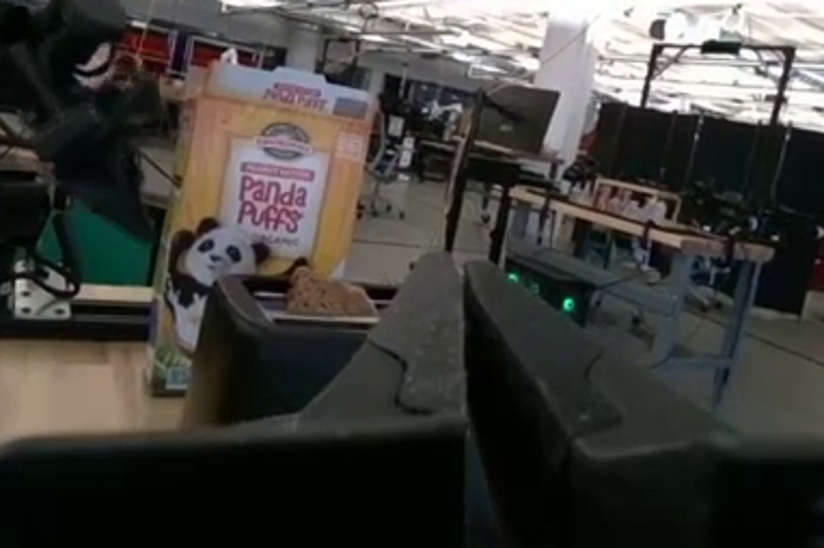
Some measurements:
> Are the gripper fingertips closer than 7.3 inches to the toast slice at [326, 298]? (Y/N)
N
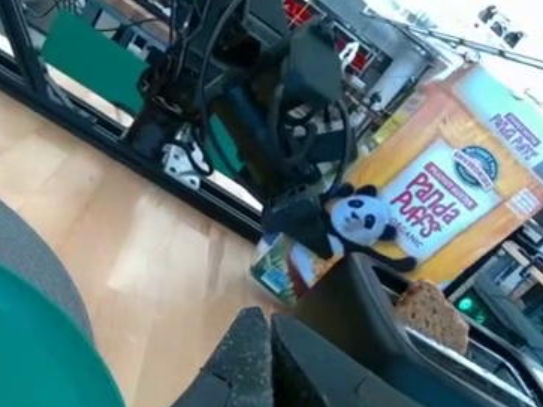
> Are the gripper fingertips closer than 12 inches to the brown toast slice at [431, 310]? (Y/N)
Y
